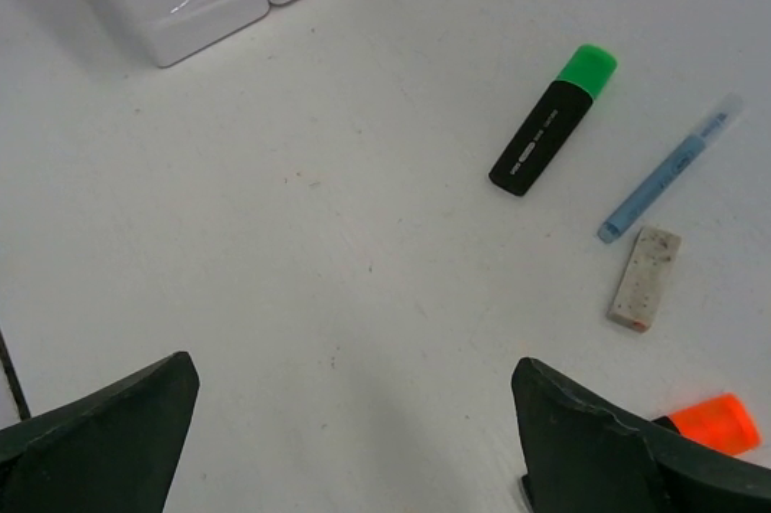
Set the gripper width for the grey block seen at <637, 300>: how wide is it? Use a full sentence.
The breadth of the grey block seen at <637, 300> is about 0.8 in.
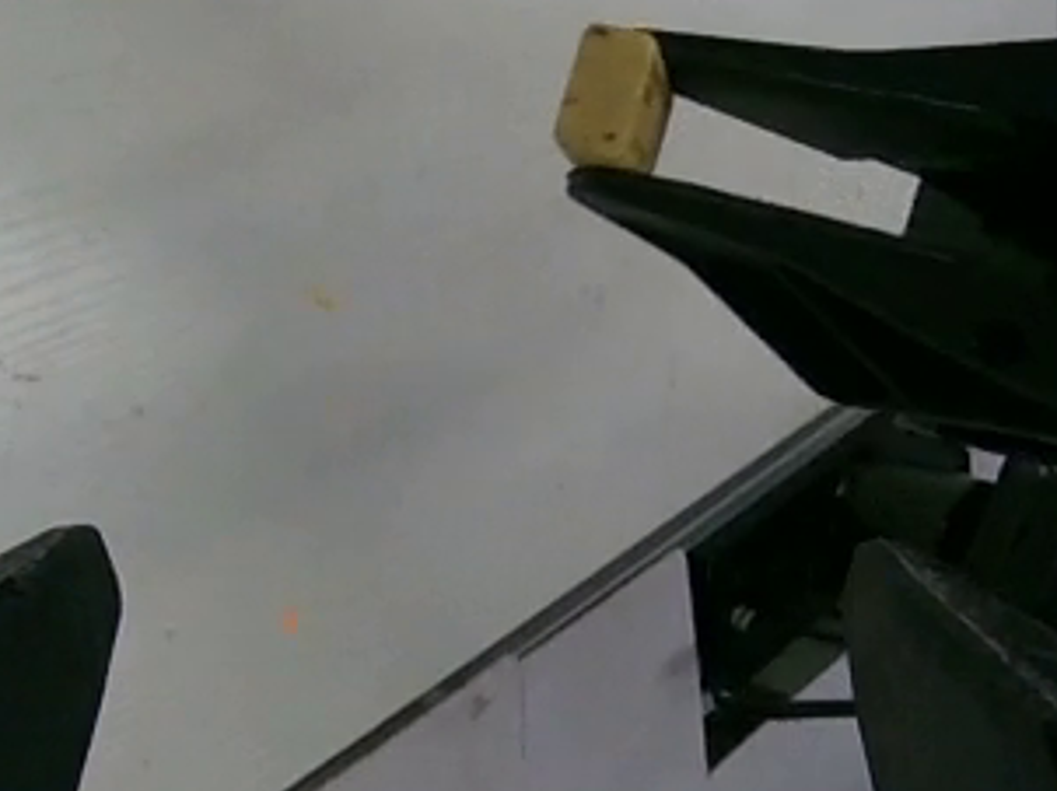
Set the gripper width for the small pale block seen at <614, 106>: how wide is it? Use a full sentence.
The breadth of the small pale block seen at <614, 106> is about 0.7 in.
